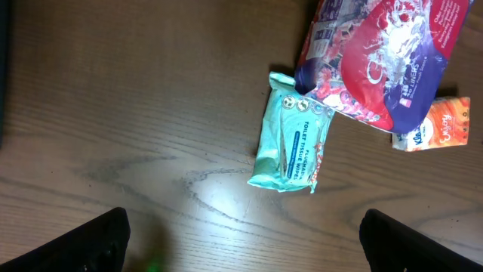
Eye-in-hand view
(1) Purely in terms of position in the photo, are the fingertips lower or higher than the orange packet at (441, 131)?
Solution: The fingertips are lower in the photo.
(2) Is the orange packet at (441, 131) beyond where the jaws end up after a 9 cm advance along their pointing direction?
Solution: yes
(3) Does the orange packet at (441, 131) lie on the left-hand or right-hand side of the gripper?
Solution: Right!
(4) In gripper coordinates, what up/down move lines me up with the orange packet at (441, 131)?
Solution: Move 38 mm down.
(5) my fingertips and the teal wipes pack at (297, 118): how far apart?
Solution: 169 mm, roughly.
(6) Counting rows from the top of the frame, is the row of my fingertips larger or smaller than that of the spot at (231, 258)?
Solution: The row number is smaller for the fingertips.
